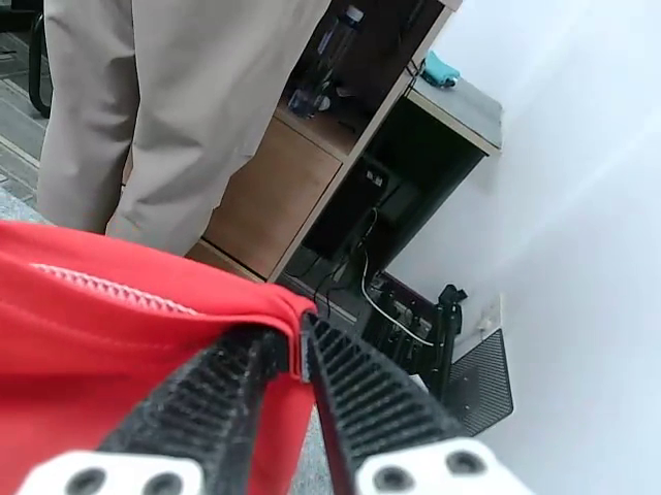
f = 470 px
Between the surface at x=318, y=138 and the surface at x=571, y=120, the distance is 65.2 centimeters.
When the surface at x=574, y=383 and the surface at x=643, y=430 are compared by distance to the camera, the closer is the surface at x=643, y=430.
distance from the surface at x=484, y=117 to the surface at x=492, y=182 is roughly 21.6 centimeters
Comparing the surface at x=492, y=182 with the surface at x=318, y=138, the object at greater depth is the surface at x=492, y=182.
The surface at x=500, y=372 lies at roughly 101.7 centimeters from the camera.
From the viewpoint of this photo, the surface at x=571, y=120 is 109.3 centimeters away.
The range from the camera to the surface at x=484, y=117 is 107.0 centimeters.
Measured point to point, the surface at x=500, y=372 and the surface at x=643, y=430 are 38.9 centimeters apart.
